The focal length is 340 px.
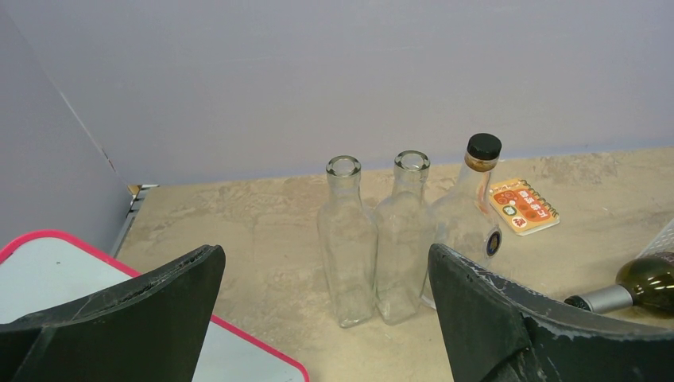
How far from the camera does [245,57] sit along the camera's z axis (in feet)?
1.668

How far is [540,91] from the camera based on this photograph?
57.5cm

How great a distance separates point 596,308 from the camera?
0.394 metres

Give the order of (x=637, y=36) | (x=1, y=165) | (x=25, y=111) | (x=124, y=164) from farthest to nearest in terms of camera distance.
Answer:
(x=124, y=164)
(x=637, y=36)
(x=25, y=111)
(x=1, y=165)

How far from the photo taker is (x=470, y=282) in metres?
0.099

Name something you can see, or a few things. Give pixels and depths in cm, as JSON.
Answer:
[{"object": "black cap", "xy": [484, 146], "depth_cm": 30.3}]

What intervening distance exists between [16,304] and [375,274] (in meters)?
0.304

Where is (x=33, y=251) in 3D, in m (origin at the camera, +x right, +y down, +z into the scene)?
(-0.226, 0.042, 0.248)

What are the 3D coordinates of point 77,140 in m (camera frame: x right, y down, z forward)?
(-0.438, -0.089, 0.560)

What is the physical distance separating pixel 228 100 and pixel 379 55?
9.93 inches

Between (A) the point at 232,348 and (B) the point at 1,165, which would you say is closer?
(A) the point at 232,348

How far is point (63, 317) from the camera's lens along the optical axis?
7.0 centimetres

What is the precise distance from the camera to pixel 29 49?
1.576 ft

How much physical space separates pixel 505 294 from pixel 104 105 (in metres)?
0.657

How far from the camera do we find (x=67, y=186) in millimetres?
536

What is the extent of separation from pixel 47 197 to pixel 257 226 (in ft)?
1.008

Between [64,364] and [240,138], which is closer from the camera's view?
[64,364]

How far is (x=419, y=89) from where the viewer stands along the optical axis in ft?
1.834
